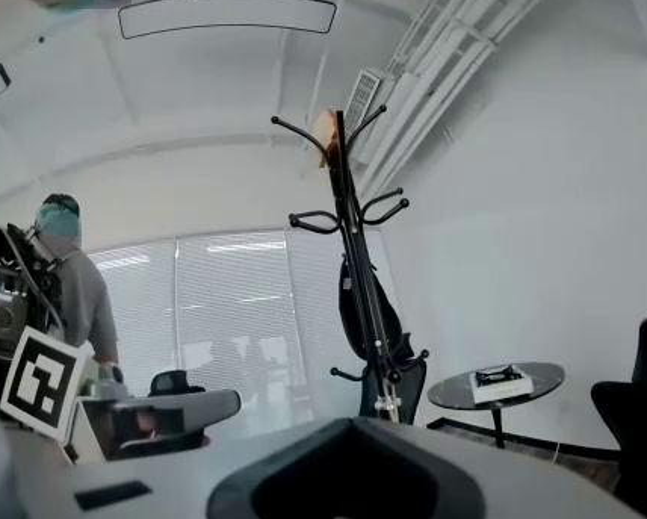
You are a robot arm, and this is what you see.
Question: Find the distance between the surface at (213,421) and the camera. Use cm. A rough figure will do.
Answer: Around 15 centimeters.

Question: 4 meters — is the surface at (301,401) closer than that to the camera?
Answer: Yes.

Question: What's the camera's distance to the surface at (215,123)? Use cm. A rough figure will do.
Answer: Around 230 centimeters.

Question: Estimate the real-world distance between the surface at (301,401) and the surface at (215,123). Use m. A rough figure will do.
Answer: Around 2.94 meters.

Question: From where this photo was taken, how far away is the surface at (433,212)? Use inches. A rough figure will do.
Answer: Around 86 inches.

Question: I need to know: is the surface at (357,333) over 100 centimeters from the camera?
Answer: No.

